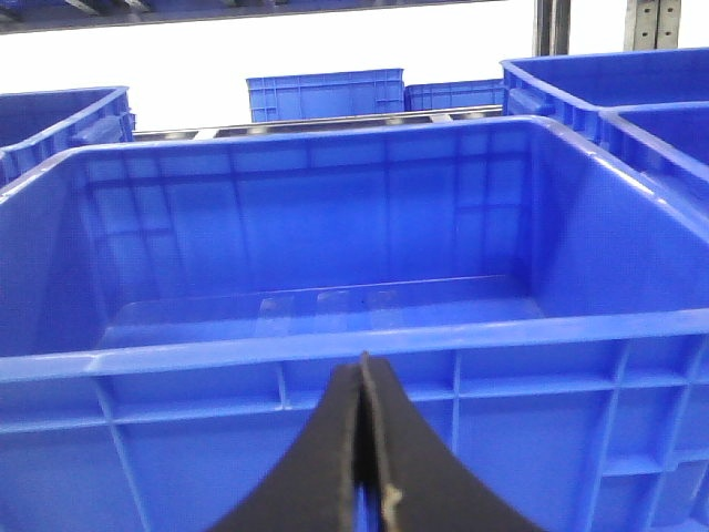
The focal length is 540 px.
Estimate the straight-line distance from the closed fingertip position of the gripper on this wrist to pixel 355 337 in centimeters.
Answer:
9.1

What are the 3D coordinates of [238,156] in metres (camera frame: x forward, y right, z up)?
(0.477, -0.105, 0.086)

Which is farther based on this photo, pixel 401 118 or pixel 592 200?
pixel 401 118

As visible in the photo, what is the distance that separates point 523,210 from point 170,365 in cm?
38.2

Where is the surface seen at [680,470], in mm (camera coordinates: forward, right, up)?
(244, 144, -96)

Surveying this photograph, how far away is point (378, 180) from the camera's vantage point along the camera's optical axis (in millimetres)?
492

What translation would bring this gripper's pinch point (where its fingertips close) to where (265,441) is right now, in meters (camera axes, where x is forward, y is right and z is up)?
(0.109, -0.039, -0.046)

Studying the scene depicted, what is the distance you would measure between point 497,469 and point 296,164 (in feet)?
1.05

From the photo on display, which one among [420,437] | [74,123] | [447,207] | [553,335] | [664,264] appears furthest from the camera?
[74,123]

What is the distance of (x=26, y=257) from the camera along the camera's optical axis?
1.275ft

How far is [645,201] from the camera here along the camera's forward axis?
1.022ft

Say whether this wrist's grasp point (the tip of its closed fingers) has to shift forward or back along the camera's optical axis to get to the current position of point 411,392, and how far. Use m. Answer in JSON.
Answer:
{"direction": "forward", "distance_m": 0.098}

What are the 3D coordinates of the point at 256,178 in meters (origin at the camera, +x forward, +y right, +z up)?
(0.486, -0.091, 0.068)

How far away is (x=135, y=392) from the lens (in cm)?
21.2

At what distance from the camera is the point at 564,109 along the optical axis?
542mm

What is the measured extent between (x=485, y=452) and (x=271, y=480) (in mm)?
182

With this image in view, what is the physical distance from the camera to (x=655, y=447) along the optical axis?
9.27 inches

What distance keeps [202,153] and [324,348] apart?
0.32m

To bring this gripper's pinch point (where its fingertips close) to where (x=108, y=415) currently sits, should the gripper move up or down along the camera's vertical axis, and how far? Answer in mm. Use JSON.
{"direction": "down", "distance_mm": 30}

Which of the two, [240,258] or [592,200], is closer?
[592,200]

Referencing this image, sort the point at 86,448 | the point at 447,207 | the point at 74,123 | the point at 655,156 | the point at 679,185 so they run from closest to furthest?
the point at 86,448, the point at 679,185, the point at 655,156, the point at 447,207, the point at 74,123

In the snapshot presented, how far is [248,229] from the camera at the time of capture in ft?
1.67

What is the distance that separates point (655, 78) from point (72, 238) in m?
0.76

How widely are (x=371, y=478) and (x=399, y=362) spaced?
118 millimetres

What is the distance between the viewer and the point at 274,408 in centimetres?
21.6

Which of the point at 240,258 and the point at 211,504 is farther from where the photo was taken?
the point at 240,258

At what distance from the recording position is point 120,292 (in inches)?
20.55
